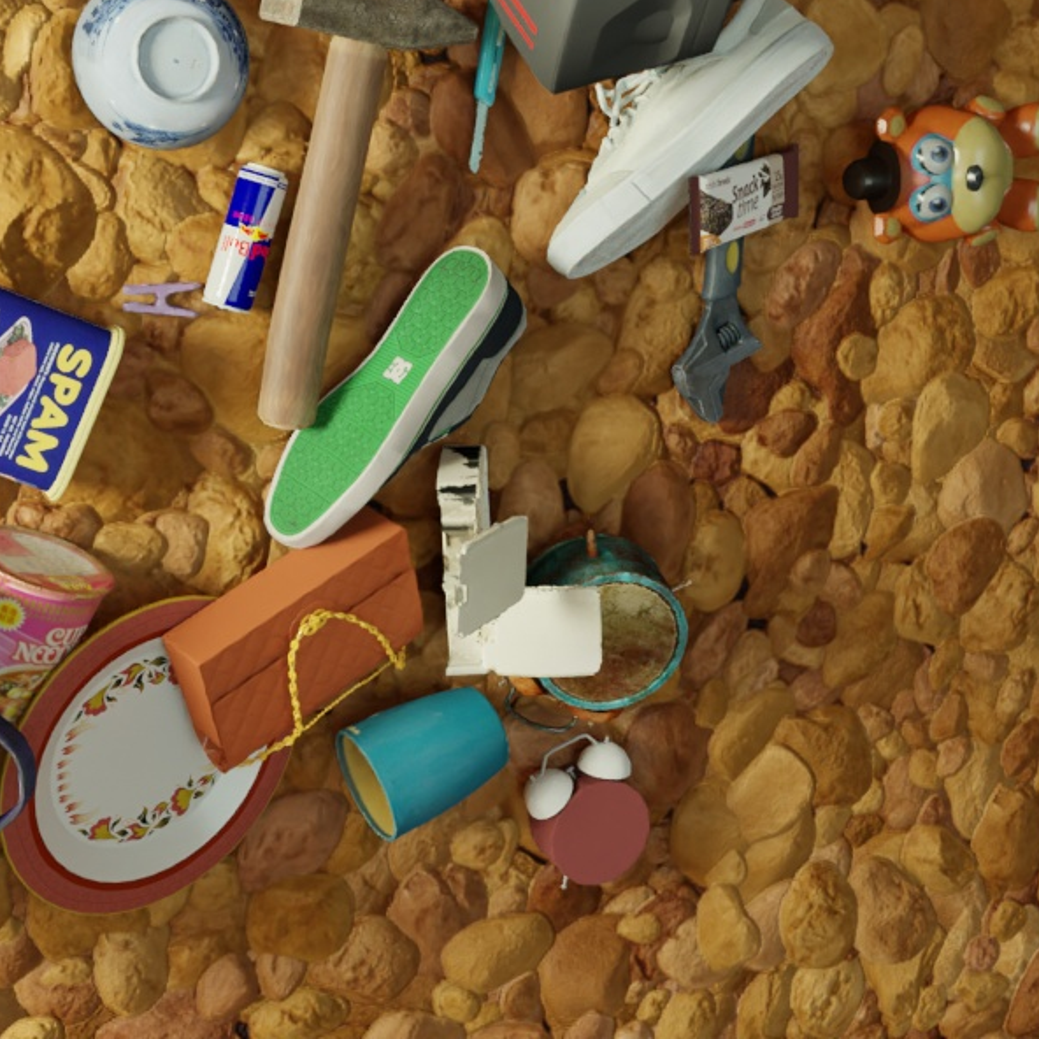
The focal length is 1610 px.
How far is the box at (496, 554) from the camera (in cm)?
106.3
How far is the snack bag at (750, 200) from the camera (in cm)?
115.0
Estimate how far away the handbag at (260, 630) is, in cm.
107.7
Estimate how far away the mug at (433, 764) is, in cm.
115.3
